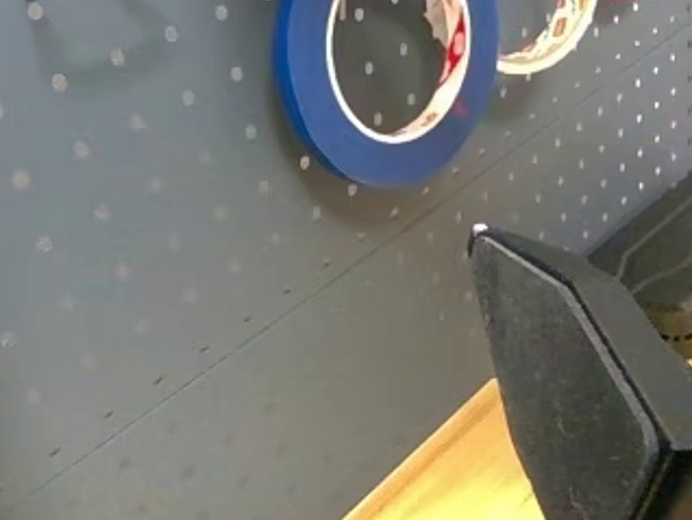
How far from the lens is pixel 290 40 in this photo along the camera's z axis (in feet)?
1.038

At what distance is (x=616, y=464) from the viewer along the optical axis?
3.69 inches

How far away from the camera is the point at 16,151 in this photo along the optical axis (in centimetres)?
24.8

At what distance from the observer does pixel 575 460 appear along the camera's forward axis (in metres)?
0.103

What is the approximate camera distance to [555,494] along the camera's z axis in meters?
0.108

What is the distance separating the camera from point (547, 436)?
0.365 feet
